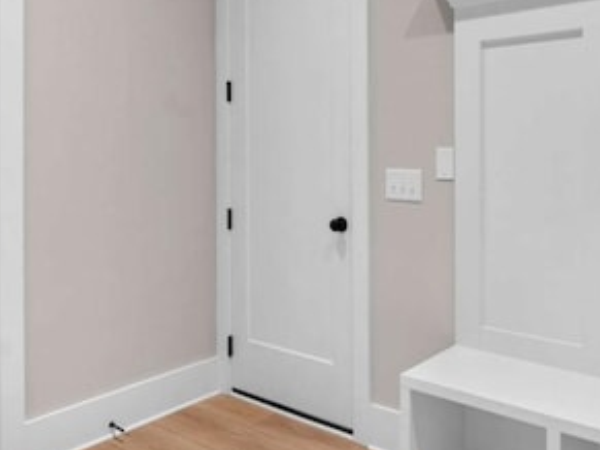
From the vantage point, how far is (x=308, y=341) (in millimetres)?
2700

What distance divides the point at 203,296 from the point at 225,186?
53cm

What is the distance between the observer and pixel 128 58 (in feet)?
8.56

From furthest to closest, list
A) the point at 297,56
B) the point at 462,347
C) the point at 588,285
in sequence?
the point at 297,56, the point at 462,347, the point at 588,285

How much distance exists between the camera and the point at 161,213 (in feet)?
9.25

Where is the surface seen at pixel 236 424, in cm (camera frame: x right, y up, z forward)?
(-26, -84, 276)

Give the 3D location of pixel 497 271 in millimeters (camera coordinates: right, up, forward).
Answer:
(669, -152, 2011)

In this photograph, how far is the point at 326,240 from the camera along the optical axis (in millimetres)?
2573

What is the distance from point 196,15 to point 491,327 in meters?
1.91

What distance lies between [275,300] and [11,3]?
158cm

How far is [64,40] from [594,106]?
1949 millimetres

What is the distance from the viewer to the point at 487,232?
2027 millimetres

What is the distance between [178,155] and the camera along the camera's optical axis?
284 cm

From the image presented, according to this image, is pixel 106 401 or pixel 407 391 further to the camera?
pixel 106 401

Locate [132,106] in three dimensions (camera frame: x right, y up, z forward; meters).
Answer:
(-0.70, 0.52, 2.65)

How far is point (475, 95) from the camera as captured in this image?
1987 millimetres

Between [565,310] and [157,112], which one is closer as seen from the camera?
[565,310]

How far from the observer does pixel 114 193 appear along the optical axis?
2640 millimetres

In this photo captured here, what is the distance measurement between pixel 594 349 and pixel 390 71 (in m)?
1.18

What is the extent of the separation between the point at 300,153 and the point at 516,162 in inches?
39.4

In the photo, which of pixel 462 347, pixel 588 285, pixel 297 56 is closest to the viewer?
pixel 588 285

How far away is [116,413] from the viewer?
2.72 m
